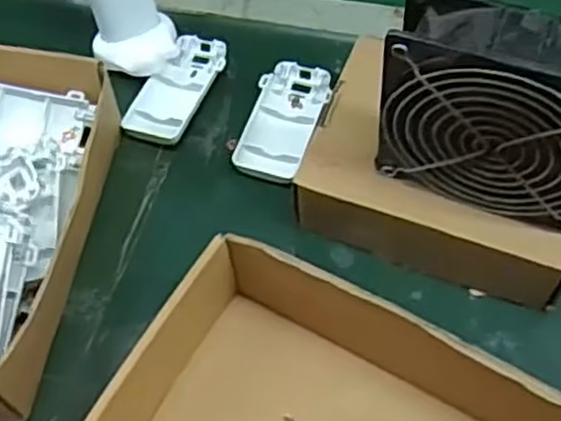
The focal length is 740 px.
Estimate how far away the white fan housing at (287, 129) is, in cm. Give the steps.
Endpoints: (304, 66), (260, 179)
True span ≈ 8.6 cm
Span in pixels = √((304 − 260)² + (179 − 66)²) = 121 px
Depth = focal length × true span ÷ span in pixels = 740 × 8.6 ÷ 121 = 52.6 cm
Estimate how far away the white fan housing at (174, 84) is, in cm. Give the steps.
Endpoints: (205, 39), (143, 140)
True span ≈ 8.7 cm
Span in pixels = √((205 − 143)² + (140 − 39)²) = 119 px
Depth = focal length × true span ÷ span in pixels = 740 × 8.7 ÷ 119 = 54.1 cm
